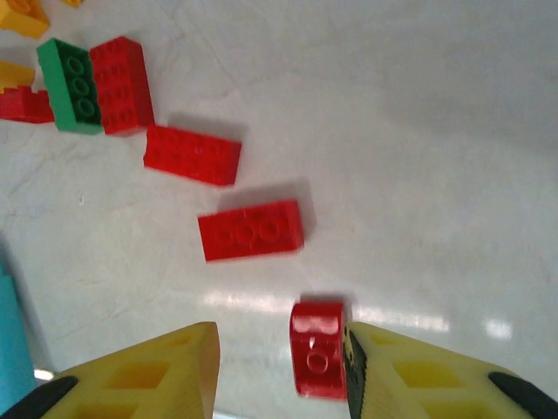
### If the small red lego @ (266,229) were spun around to face directly away from the bigger red lego @ (117,60), which side of the picture would it be facing, right or left?
Right.

### After mirroring the image horizontally, which of the two has the smaller x coordinate, the bigger red lego @ (117,60) or the small red lego @ (266,229)?
The small red lego.

### Does moving the green brick @ (64,63) to the image centre require increasing its x-coordinate?
Yes.

